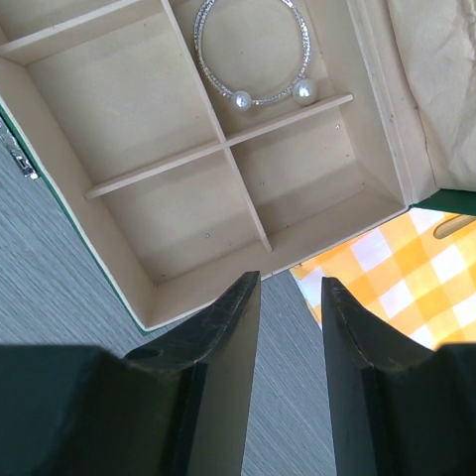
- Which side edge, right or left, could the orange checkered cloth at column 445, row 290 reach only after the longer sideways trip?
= left
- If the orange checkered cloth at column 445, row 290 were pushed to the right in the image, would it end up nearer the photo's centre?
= no
